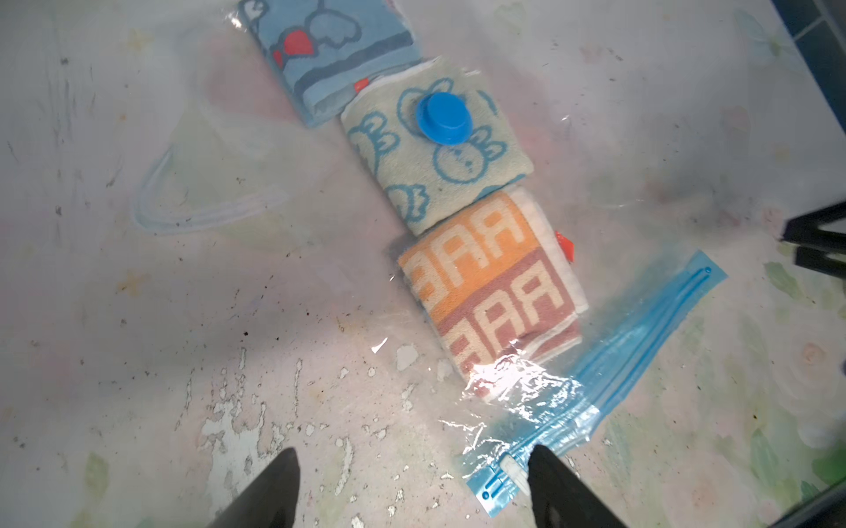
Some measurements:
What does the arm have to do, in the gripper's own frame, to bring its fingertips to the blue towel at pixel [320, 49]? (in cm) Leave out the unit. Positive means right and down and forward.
(-8.9, -14.6, 28.6)
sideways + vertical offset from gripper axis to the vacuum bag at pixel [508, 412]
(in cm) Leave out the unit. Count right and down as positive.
(8.4, 12.6)
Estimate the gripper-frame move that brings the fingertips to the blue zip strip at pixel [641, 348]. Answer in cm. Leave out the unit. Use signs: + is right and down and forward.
(22.5, 9.7, 16.9)
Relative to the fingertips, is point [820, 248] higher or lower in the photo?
Higher
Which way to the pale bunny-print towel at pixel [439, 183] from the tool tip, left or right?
right
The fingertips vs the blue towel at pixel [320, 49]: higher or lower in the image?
Lower
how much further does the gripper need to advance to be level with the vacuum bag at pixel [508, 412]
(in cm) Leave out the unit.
12.2
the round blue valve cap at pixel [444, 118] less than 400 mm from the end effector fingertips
Yep
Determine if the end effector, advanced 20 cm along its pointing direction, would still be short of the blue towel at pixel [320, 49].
Yep
